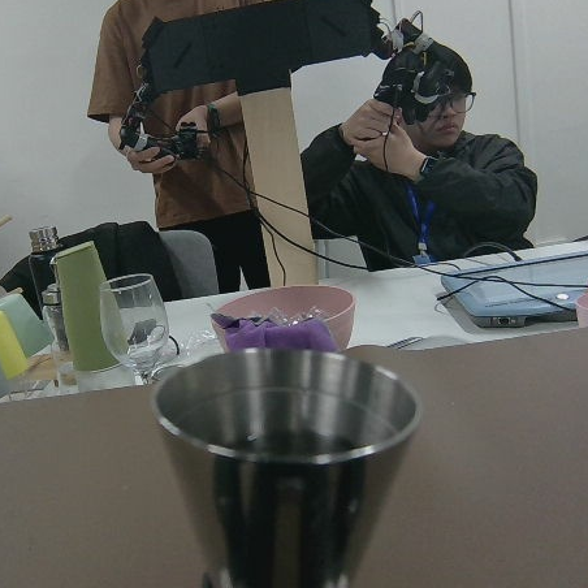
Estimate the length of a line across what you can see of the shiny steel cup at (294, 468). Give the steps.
Physical size ≈ 6.6 cm
Edges: (174, 468), (396, 468)
Apparent size = 396 - 174 = 222 px
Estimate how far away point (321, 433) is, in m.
0.215
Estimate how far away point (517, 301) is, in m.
0.875
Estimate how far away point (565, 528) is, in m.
0.326
